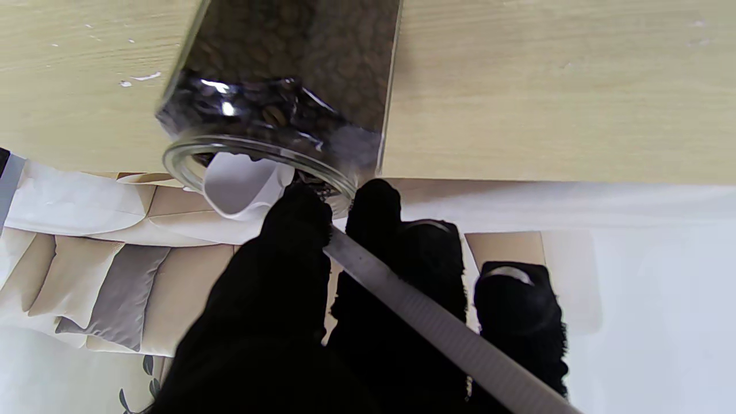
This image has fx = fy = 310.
### Who's farther from the camera here, point (127, 158) or the white scoop at (244, 187)?
point (127, 158)

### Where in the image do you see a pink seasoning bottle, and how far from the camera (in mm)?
no pink seasoning bottle visible

### What's the depth of point (283, 35) in this frame (mm)? No need to be exact. Number only.
122

